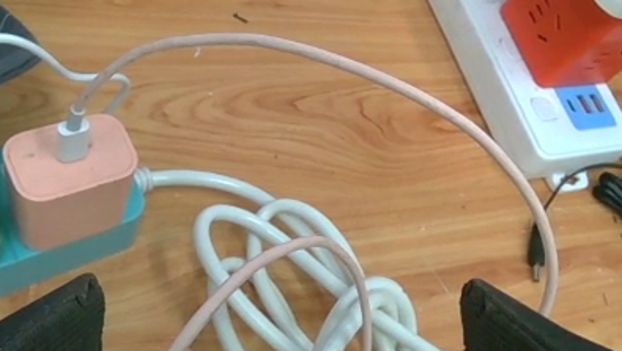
Between the spot at 66,3 and the spot at 315,219, which is further from where the shot was taken? Answer in a sentence. -> Between the spot at 315,219 and the spot at 66,3, the greater distance from the camera belongs to the spot at 66,3.
Between the spot at 413,137 and the spot at 159,224, which is further from where the shot was taken? Answer in a sentence. -> Between the spot at 159,224 and the spot at 413,137, the greater distance from the camera belongs to the spot at 413,137.
Distance of the spot at 134,5 from the lens, in cm? Answer in a sentence. -> The estimated depth of the spot at 134,5 from the camera is 36.2 cm.
